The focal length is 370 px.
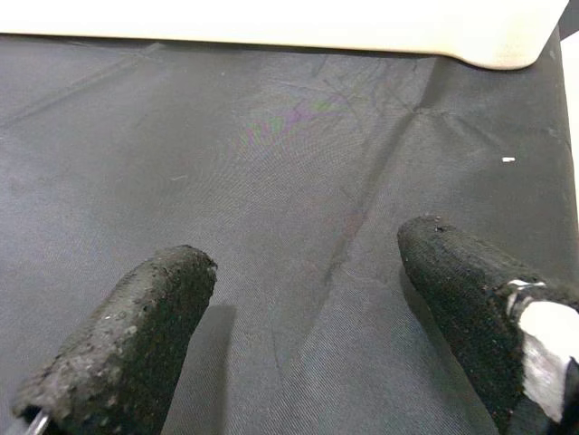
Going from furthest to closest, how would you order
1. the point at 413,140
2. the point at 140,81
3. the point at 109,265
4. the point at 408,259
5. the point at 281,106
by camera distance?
the point at 140,81, the point at 281,106, the point at 413,140, the point at 109,265, the point at 408,259

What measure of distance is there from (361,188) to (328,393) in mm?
83

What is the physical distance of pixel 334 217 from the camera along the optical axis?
14.5cm

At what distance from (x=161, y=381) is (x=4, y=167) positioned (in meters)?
0.184

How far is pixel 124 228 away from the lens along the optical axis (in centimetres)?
15.3

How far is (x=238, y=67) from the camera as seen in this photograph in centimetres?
23.2

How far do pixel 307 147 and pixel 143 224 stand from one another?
0.266 ft

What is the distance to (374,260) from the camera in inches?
5.11

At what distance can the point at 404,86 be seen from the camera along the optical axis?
19.9cm

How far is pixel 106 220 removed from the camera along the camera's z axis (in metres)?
0.157

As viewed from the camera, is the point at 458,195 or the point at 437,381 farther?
the point at 458,195

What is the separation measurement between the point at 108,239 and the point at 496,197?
0.157 m

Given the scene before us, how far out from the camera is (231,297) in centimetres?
12.7

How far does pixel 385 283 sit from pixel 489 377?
56mm

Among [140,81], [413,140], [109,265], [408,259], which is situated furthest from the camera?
[140,81]

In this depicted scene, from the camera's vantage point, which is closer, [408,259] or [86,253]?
[408,259]

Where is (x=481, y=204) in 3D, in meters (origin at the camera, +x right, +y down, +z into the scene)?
(0.073, -0.005, 0.142)

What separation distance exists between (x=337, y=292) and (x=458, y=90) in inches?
5.40

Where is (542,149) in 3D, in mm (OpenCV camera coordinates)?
(110, -30, 160)

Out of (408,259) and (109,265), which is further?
(109,265)

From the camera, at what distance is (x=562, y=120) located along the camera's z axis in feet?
0.564

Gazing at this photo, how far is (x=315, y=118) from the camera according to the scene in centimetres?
19.0

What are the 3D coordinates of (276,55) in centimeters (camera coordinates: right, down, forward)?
(-1.0, -10.4, 23.6)
